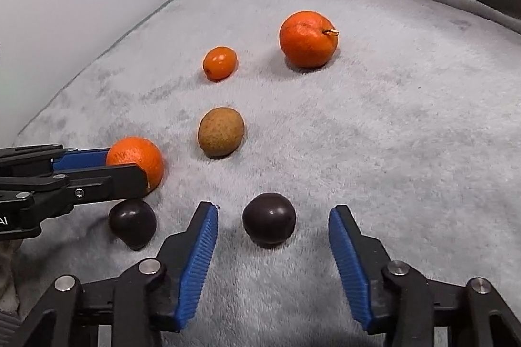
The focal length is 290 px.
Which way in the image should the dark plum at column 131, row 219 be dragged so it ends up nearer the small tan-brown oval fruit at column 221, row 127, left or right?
right
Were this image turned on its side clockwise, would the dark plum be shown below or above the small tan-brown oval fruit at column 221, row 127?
above
